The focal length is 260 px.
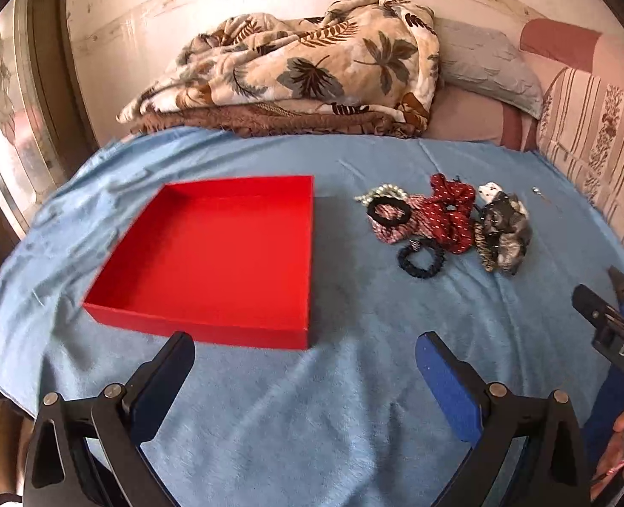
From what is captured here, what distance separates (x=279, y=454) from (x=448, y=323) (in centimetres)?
18.4

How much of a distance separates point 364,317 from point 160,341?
19.1cm

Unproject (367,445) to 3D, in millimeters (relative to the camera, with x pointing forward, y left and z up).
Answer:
(144, -40, -134)

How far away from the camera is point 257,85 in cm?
48.9

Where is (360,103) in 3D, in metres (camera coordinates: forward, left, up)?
(0.529, -0.113, 0.347)

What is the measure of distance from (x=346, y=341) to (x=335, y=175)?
0.290 m

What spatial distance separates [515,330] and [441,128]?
1.847ft

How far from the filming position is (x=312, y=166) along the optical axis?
17.42 inches

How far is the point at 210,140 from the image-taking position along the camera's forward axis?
21.51 inches

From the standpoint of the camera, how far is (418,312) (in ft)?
0.748

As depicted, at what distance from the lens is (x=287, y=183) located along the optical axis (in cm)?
35.8

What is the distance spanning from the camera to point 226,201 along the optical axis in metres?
0.363

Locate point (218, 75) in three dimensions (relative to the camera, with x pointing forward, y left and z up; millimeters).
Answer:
(507, 227, 441)

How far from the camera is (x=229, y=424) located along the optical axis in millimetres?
157

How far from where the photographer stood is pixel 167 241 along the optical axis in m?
0.301

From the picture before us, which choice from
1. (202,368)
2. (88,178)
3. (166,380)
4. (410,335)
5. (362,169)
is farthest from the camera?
(88,178)

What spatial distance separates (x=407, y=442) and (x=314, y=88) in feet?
1.979

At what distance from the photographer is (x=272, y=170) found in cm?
43.6

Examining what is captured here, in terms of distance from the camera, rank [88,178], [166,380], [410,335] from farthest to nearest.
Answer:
1. [88,178]
2. [410,335]
3. [166,380]

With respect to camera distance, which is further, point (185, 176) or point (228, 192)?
point (185, 176)

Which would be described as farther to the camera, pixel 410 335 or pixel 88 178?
pixel 88 178

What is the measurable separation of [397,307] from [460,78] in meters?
0.609
